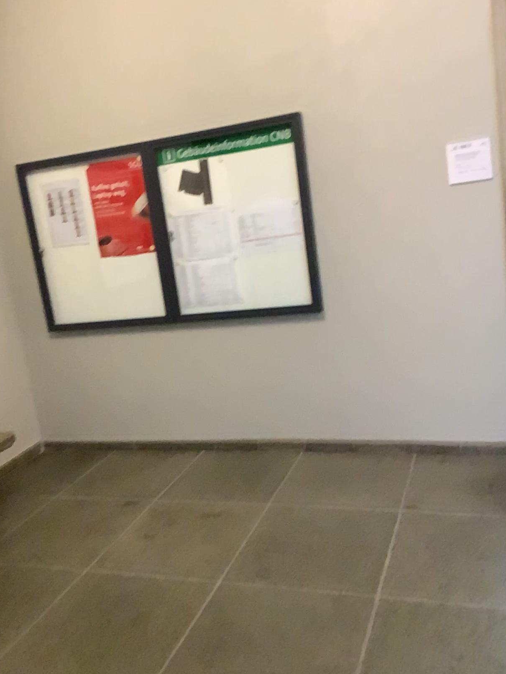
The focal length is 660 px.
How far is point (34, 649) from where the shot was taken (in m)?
2.57

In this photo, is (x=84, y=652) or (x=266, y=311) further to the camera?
(x=266, y=311)

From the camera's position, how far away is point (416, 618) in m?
2.46

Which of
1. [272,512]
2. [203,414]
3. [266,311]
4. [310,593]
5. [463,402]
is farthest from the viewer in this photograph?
[203,414]

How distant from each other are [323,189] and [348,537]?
6.12 ft

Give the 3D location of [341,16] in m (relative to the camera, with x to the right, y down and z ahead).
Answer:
(0.47, -1.69, 3.48)

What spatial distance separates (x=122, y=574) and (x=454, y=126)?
9.00 ft

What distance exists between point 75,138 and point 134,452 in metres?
2.07

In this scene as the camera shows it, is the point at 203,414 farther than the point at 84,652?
Yes

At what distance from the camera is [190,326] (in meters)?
4.20

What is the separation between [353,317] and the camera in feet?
12.6

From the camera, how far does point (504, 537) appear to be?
9.54 feet

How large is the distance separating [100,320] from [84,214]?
70 centimetres

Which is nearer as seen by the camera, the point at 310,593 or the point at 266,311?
the point at 310,593

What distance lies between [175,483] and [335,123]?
223cm

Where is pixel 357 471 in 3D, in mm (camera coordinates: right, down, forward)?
(580, 747, 3723)

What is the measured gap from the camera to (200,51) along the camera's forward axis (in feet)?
12.4

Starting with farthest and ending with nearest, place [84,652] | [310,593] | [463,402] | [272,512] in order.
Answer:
[463,402]
[272,512]
[310,593]
[84,652]

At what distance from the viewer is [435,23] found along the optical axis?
3.34 metres

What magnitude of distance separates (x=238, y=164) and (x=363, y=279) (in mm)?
993

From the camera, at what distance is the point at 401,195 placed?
360cm

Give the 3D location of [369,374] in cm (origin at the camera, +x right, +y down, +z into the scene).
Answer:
(68, 22, 389)

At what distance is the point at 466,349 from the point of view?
367cm
